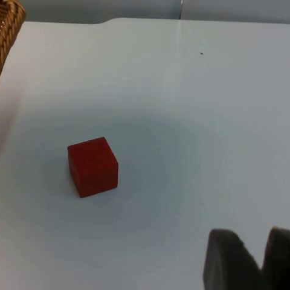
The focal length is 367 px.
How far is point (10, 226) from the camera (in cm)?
43.6
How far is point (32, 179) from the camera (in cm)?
48.2
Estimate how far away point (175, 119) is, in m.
0.560
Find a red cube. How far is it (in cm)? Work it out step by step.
Pixel: (92, 166)
Opposite edges: (85, 141), (101, 192)
Size in pixels = √((101 - 85)² + (192 - 141)²) = 53 px
True size ≈ 6.7 cm
Distance = focal length × true size / size in pixels = 367 × 6.7 / 53 = 46.4 cm
